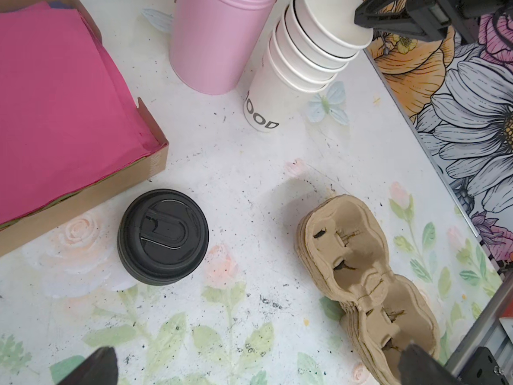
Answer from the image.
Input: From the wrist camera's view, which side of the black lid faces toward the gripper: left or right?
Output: right
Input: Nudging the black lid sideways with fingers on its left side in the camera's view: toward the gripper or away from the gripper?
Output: toward the gripper
